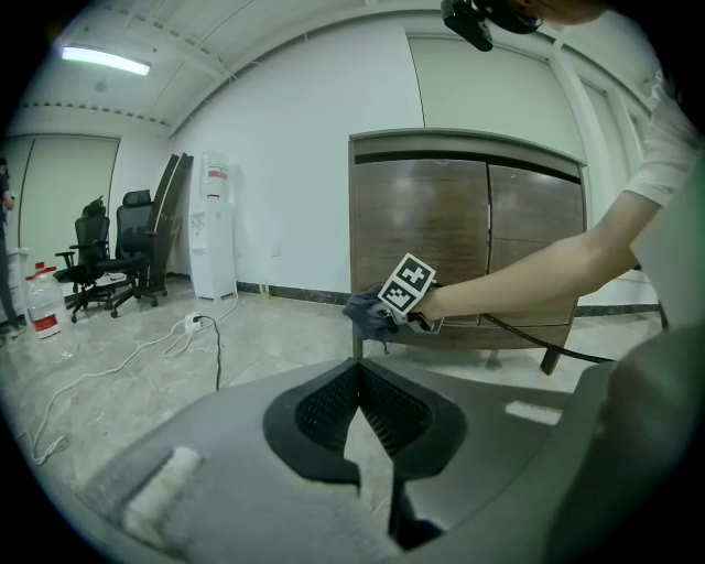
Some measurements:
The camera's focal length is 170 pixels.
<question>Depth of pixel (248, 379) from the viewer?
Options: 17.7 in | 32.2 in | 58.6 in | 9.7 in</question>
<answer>17.7 in</answer>
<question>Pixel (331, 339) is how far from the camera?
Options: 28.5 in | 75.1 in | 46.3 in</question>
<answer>28.5 in</answer>
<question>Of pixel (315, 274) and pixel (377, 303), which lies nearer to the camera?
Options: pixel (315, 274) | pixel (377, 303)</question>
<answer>pixel (377, 303)</answer>
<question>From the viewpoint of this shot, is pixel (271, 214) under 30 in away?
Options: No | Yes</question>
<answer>No</answer>
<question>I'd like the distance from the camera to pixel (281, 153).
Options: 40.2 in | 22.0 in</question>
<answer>40.2 in</answer>
